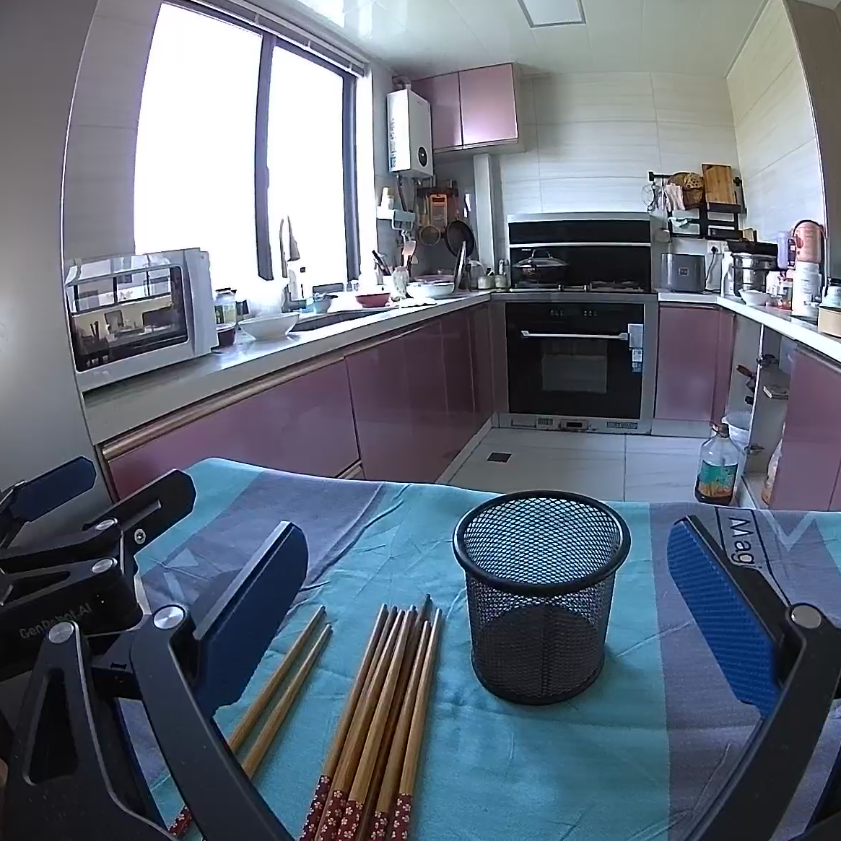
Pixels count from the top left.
**Suppose someone pokes the microwave located at (139, 311) so it slides right in the picture; does it go away from the centre or toward the centre of the frame?**
Toward the centre.

**Would cropping away the left half of the photo leave the part of the microwave located at (139, 311) in it?**
No.

